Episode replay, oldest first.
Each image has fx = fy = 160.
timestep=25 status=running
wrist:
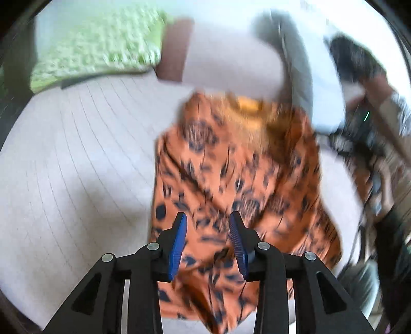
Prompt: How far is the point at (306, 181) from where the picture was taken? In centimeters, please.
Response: It's roughly 32.2 centimetres from the lens.

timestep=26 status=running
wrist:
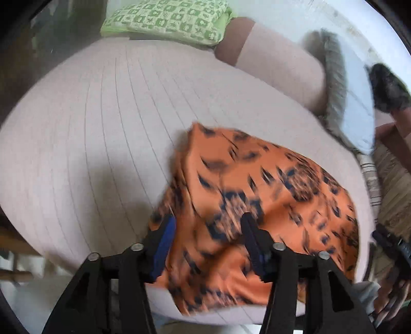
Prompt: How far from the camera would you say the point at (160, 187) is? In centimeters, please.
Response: I'd say 20.0 centimetres.

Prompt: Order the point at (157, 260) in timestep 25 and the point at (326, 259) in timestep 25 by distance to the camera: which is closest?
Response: Pretty sure it's the point at (157, 260) in timestep 25.

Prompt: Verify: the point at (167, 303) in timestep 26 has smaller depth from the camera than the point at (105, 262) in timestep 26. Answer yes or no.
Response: No

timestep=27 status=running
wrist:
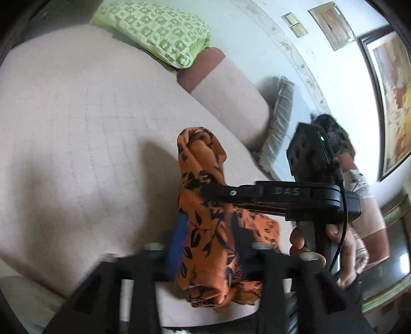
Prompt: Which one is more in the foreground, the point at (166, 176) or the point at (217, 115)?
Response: The point at (166, 176), by the look of it.

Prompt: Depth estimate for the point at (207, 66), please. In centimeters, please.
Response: Around 51.7 centimetres.

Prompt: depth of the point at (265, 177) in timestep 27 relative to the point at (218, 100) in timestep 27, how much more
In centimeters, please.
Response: Approximately 10.1 centimetres.

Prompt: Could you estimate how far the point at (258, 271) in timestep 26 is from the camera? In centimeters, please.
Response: The camera is 6.7 centimetres from the point at (258, 271) in timestep 26.

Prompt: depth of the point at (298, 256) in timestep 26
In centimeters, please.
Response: About 6.5 centimetres.

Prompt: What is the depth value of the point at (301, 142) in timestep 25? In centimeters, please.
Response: Depth: 35.8 centimetres.

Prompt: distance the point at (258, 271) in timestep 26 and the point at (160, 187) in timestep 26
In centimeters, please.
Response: Around 16.1 centimetres.

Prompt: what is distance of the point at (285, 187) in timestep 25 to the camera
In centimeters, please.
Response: The camera is 33.3 centimetres from the point at (285, 187) in timestep 25.

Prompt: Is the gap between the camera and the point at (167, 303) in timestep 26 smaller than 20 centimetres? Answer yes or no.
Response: Yes

